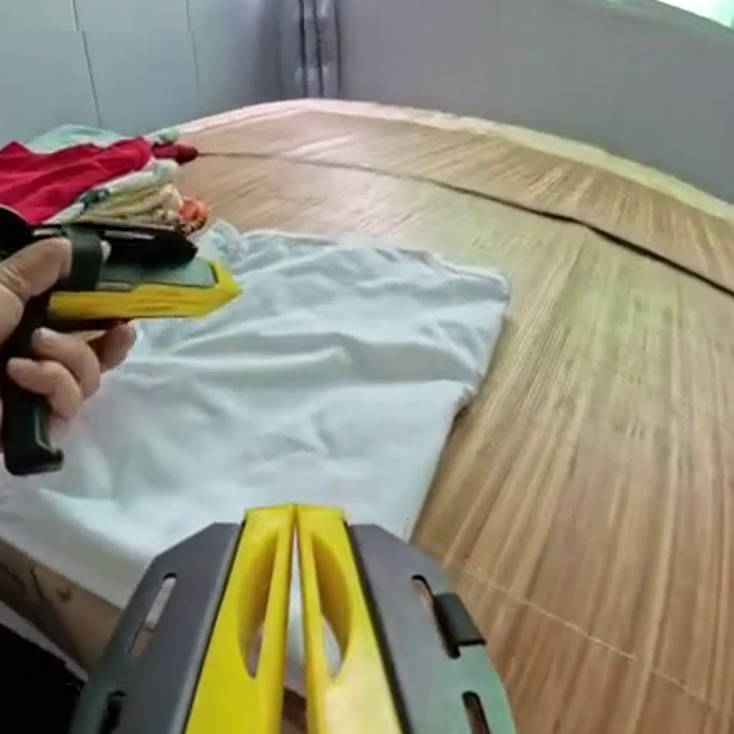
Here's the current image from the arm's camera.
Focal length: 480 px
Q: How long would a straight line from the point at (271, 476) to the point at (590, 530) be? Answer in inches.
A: 7.1 inches
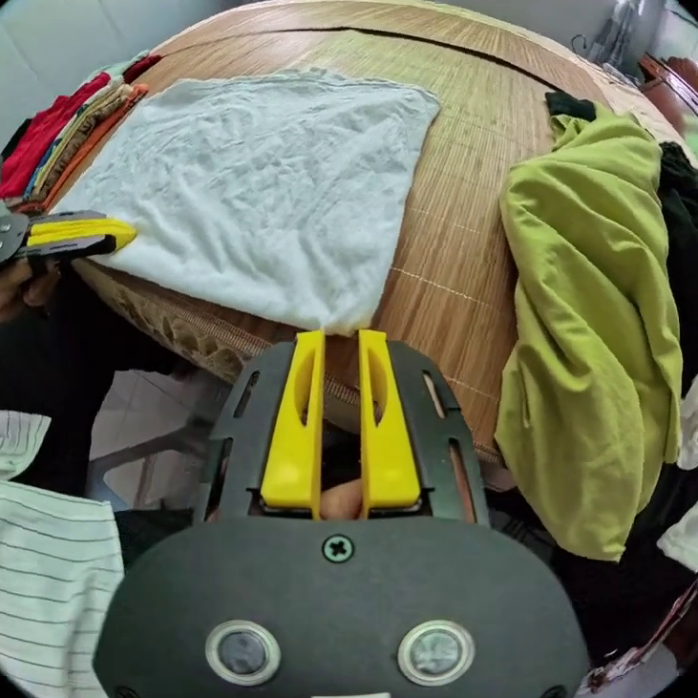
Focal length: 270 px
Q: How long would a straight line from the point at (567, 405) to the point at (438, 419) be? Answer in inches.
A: 4.8 inches
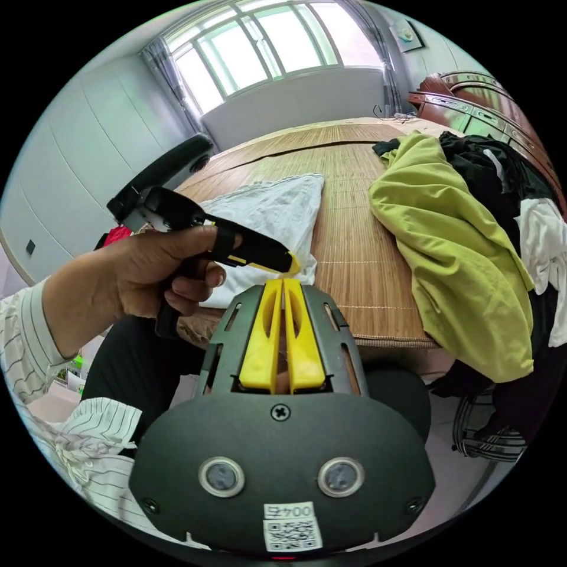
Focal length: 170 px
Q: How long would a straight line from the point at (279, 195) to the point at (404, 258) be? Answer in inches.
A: 11.1 inches
